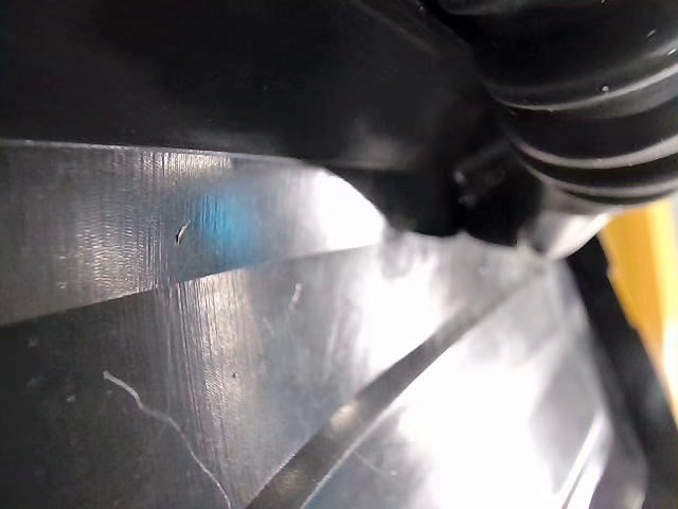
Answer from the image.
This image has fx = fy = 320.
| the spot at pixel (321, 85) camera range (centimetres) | 9.3 |
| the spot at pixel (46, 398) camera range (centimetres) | 7.2 |
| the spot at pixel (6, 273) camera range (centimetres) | 6.8 |
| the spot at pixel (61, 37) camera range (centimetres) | 6.1 |
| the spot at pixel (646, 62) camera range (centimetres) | 7.3 |
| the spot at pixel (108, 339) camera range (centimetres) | 8.1 |
